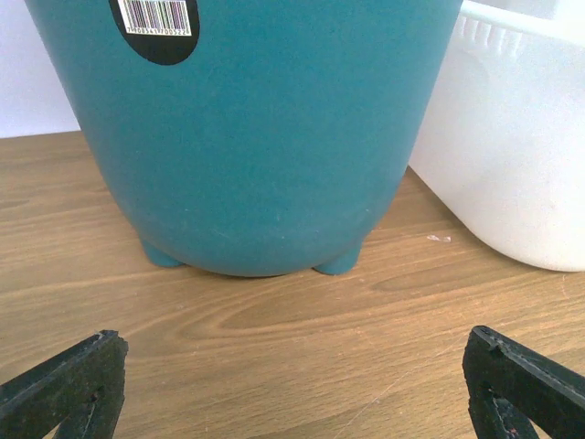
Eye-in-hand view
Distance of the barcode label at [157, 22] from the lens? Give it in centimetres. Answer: 11.3 cm.
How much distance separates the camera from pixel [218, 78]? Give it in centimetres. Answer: 12.4 cm.
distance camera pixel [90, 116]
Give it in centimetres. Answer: 14.9 cm.
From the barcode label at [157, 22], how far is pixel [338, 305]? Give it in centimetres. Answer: 17.2 cm.
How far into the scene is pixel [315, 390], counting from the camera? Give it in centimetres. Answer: 17.9 cm.
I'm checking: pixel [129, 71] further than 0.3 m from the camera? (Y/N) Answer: N.
